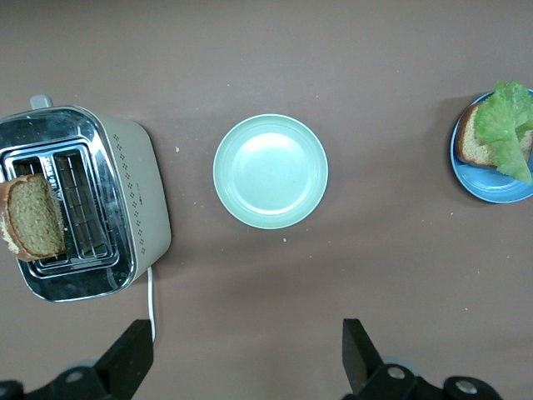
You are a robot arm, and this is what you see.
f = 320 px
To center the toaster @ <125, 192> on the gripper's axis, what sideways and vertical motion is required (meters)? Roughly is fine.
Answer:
left by 0.18 meters / up by 0.05 meters
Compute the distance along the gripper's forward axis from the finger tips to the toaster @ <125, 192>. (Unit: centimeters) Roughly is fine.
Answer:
approximately 26 centimeters
